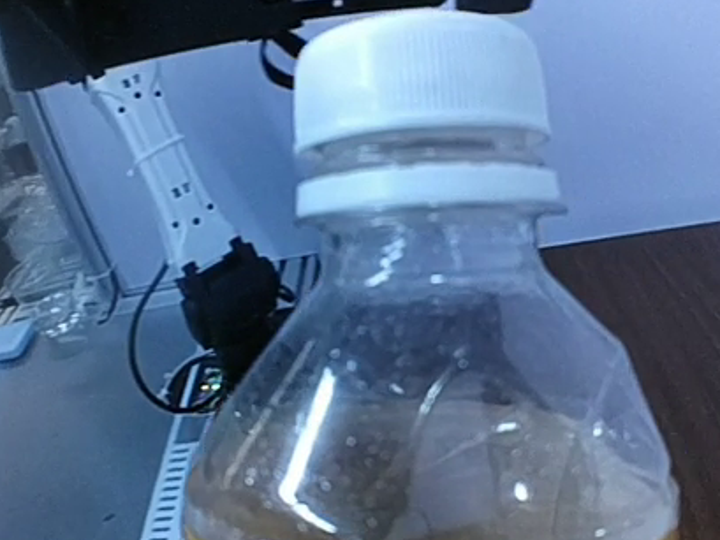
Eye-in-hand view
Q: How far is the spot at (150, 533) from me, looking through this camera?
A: About 455 mm.
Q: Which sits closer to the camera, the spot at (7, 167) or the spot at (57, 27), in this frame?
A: The spot at (57, 27).
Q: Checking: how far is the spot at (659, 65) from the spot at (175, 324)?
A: About 656 mm.
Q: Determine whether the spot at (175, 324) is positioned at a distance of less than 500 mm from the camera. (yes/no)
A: No.
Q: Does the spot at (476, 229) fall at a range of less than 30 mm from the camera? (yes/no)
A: No.
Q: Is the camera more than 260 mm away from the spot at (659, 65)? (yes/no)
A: Yes.
